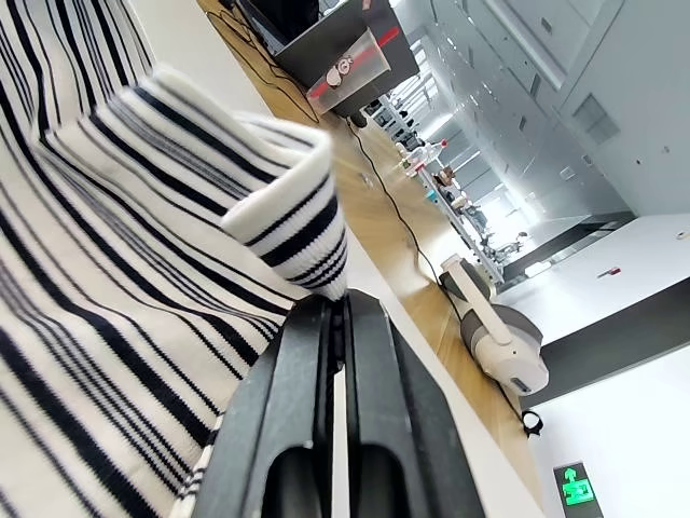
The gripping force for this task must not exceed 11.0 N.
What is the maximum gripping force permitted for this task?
The maximum permitted gripping force is 11.0 N.
Figure out whether the spot at pixel 479,358 or the cloth located at 287,226 is nearer the camera.
It looks like the cloth located at 287,226 is nearer.
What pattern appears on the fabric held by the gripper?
Dark stripes of varying thickness
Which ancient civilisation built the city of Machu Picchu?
The Inca civilisation
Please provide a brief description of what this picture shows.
A black gripper pinches a raised fold of white fabric with dark stripes on a pale surface, with a bright room with a wood-toned floor behind it.
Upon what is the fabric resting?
A white, flat surface
